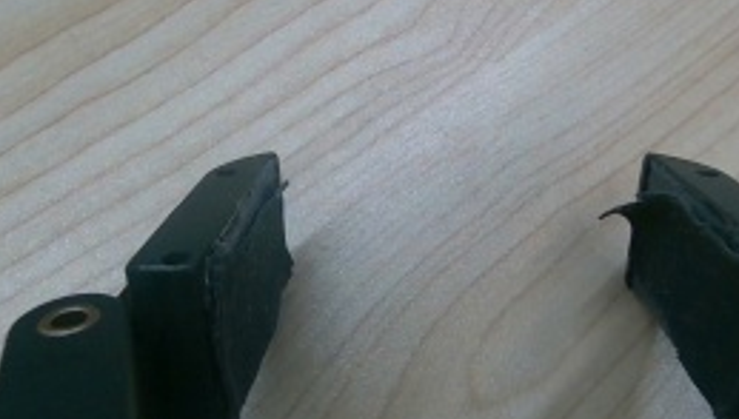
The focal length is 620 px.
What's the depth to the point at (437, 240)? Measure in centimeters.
approximately 10.9 centimeters
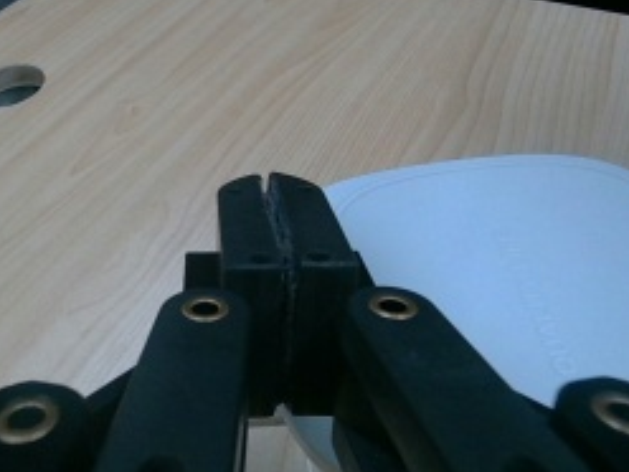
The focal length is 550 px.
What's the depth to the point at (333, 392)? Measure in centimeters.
approximately 8.8 centimeters
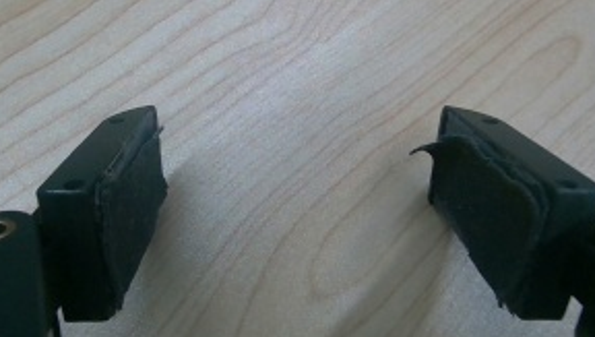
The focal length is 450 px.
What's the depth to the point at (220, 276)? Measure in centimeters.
approximately 9.8 centimeters
